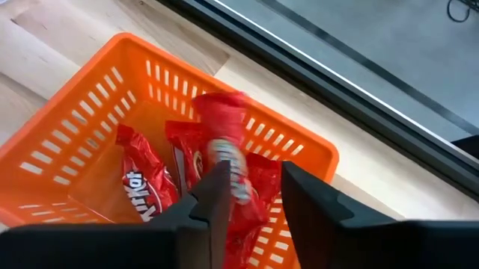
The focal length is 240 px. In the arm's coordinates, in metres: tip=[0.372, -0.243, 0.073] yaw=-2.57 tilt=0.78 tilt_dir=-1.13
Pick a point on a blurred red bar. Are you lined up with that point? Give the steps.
Blurred red bar: at (225, 150)
Going straight down, the gripper lands at: (248, 188)
Error right in the picture ≈ -0.014 m
Error up in the picture ≈ 0.021 m
Picture right, in the arm's axes = (cos(yaw), sin(yaw)) = (cos(-2.57), sin(-2.57)) = (-0.841, -0.541)
Picture up, in the arm's axes = (-sin(yaw), cos(yaw)) = (0.541, -0.841)
Move = error right · picture right + error up · picture up = -0.014 · (-0.841, -0.541) + 0.021 · (0.541, -0.841) = (0.023, -0.010) m
New position = tip + move = (0.372, -0.243) + (0.023, -0.010) = (0.395, -0.253) m
Length of the move = √(0.023² + (-0.010)²) = 0.025 m
Lined up (within 0.02 m)? 0.025 ≥ 0.02, so no
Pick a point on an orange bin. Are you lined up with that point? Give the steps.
Orange bin: at (90, 127)
Going straight down, the gripper lands at: (248, 188)
Error right in the picture ≈ -0.099 m
Error up in the picture ≈ 0.036 m
Picture right, in the arm's axes = (cos(yaw), sin(yaw)) = (cos(-2.57), sin(-2.57)) = (-0.841, -0.541)
Picture up, in the arm's axes = (-sin(yaw), cos(yaw)) = (0.541, -0.841)
Move = error right · picture right + error up · picture up = -0.099 · (-0.841, -0.541) + 0.036 · (0.541, -0.841) = (0.103, 0.023) m
New position = tip + move = (0.372, -0.243) + (0.103, 0.023) = (0.475, -0.220) m
Length of the move = √(0.103² + 0.023²) = 0.106 m
Lined up (within 0.02 m)? 0.106 ≥ 0.02, so no
